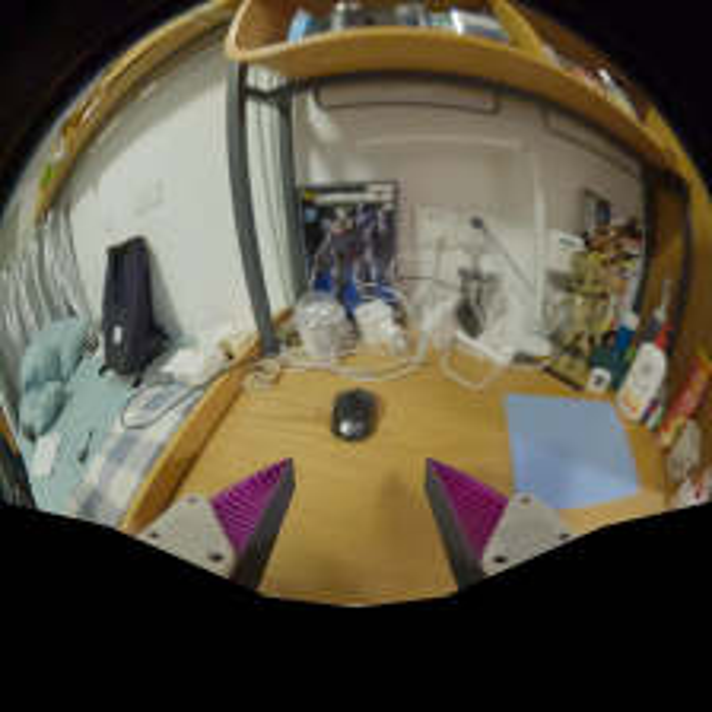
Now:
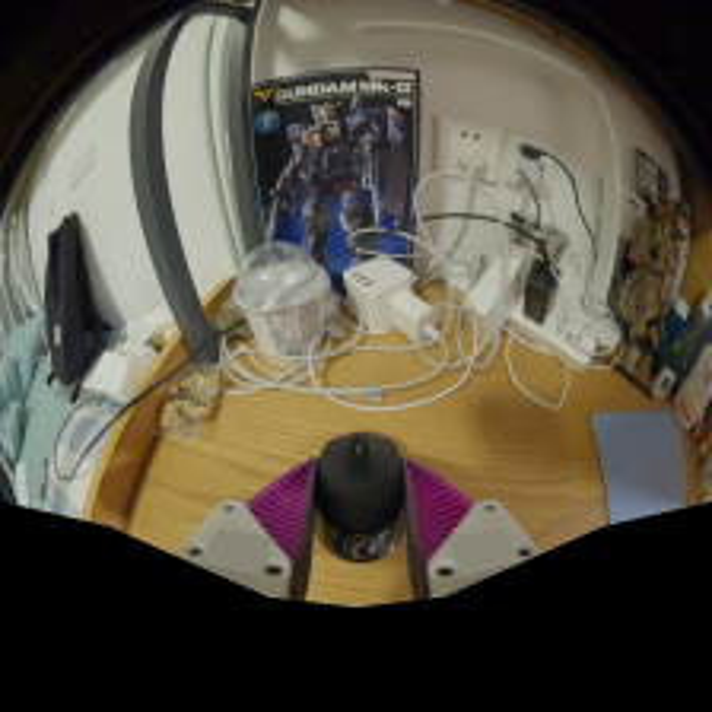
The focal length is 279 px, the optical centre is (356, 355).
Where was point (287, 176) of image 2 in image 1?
[322, 250]
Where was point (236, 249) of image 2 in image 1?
[287, 290]
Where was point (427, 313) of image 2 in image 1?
[397, 332]
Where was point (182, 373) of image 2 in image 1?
[258, 358]
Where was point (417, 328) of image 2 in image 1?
[392, 341]
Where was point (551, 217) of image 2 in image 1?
[495, 265]
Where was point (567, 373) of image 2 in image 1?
[493, 369]
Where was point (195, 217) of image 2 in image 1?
hidden
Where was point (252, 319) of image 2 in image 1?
[302, 331]
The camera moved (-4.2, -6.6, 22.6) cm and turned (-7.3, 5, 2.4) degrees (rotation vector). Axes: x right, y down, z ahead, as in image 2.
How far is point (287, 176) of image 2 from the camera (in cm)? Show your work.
Match in image 1: (322, 250)
Lens distortion: too large to triangulate
Depth by eye ~ 26.5 cm
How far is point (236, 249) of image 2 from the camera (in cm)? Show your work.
Match in image 1: (287, 290)
Lens distortion: too large to triangulate
Depth by eye ~ 40.0 cm
